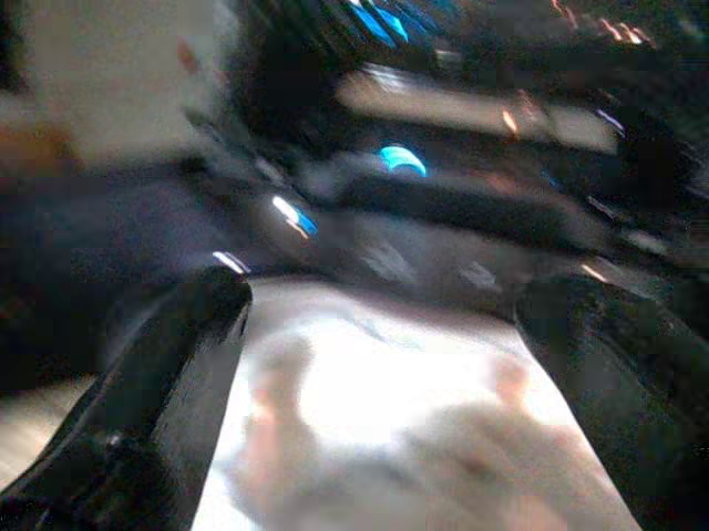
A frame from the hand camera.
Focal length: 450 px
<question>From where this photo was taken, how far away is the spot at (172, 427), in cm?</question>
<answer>Roughly 6.4 cm.</answer>
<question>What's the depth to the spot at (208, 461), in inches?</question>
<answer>That's 3.1 in.</answer>
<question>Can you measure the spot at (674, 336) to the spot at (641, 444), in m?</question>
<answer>Estimated: 0.017 m.</answer>
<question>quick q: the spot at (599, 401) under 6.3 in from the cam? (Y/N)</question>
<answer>Y.</answer>
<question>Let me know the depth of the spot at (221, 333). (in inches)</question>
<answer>The depth is 3.2 in.</answer>
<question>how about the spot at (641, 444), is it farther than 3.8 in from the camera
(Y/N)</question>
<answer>N.</answer>
